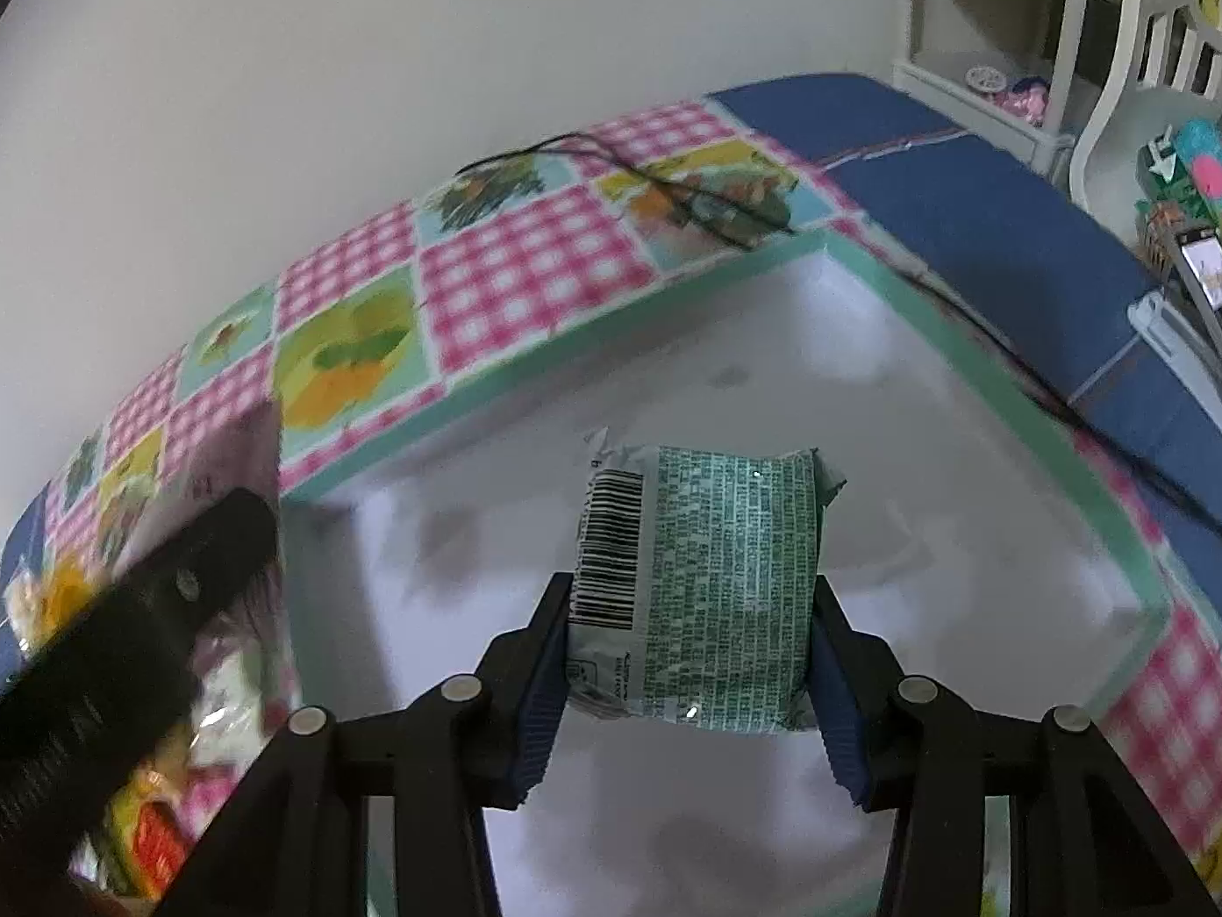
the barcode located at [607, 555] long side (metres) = 0.031
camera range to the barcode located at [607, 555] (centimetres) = 10.2
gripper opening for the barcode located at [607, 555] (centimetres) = 1.2
